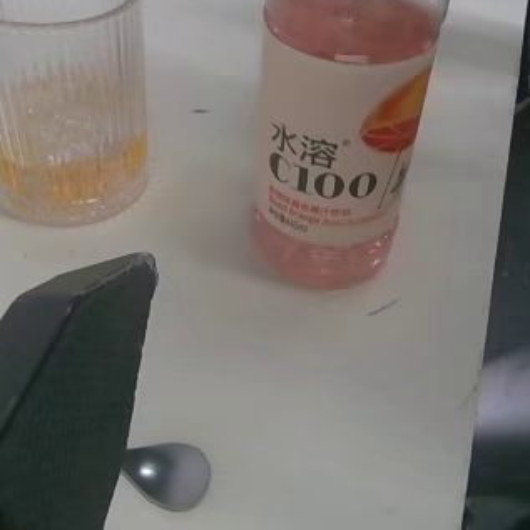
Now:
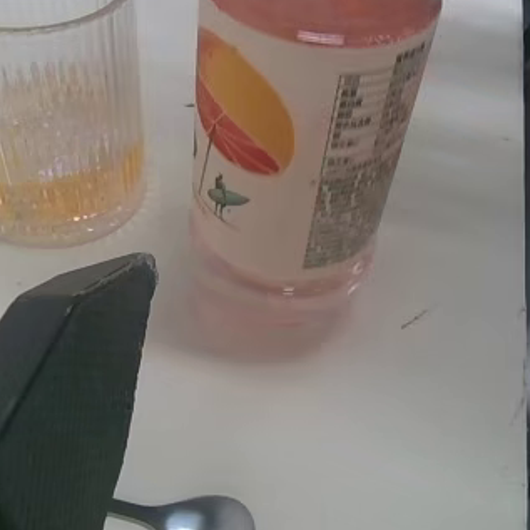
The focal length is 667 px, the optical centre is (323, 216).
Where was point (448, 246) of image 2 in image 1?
[422, 247]
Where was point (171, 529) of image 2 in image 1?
[137, 469]
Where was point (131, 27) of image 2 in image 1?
[137, 28]
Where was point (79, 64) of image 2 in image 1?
[87, 59]
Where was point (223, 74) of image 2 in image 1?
moved
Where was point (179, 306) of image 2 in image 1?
[166, 284]
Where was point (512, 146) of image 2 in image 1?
[495, 162]
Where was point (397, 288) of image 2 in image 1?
[368, 281]
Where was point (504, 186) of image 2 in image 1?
[482, 197]
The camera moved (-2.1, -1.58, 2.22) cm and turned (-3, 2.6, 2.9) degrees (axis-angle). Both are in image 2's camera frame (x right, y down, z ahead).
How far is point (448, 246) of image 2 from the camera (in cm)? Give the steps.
Same point in image 1: (422, 247)
Lens distortion: small
Corrected for the turn = (422, 247) rotated by (3, -2.6, -2.9) degrees = (392, 208)
Parallax in x = 392 − 448 = -56 px
Pixels from centre = 392 − 323 = 69 px
Depth = (focal length × move right − pixels from centre × move ahead) / parallax = (667 × (-2.1) − 69 × 2.22) / (-56) = (-1400.7 − 153.18) / (-56) = -1553.88 / (-56) = 27.7 cm
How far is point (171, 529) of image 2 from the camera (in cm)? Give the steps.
Same point in image 1: (137, 469)
Lens distortion: small
Corrected for the turn = (137, 469) rotated by (3, -2.6, -2.9) degrees = (120, 443)
Parallax in y = 443 − 529 = -86 px
Pixels from centre = 443 − 216 = 227 px
Depth = (focal length × move down − pixels from centre × move ahead) / parallax = (667 × (-1.58) − 227 × 2.22) / (-86) = (-1053.86 − 503.94) / (-86) = -1557.8 / (-86) = 18.1 cm
